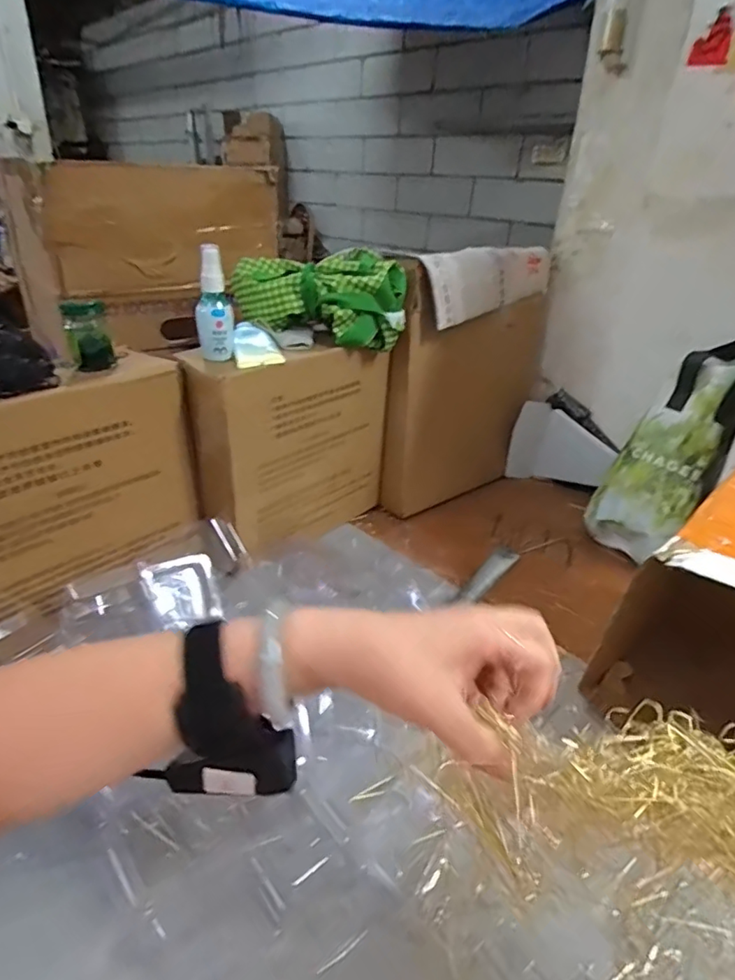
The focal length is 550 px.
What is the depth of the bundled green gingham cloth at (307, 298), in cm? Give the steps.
Edges: (229, 284), (404, 304)
True size ≈ 22.7 cm
Size in the image = √((404 - 229)² + (304 - 284)²) = 176 px
Distance from the camera = focal length · true size / size in the image = 550 · 22.7 / 176 = 70.9 cm
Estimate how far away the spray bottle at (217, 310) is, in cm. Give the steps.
Edges: (207, 243), (218, 362)
True size ≈ 13.0 cm
Size in the image = √((218 - 207)² + (362 - 243)²) = 120 px
Distance from the camera = focal length · true size / size in the image = 550 · 13.0 / 120 = 59.6 cm
